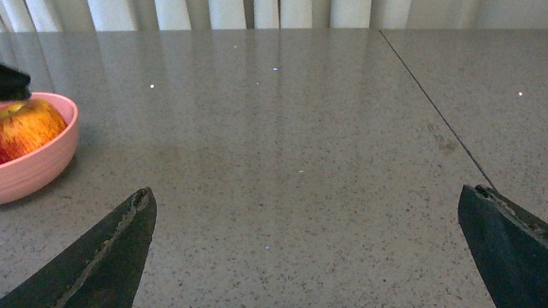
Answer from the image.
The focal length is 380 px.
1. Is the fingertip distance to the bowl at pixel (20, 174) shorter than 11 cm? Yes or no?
no
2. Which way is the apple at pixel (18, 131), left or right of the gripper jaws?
left
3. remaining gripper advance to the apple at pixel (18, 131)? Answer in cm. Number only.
18.0
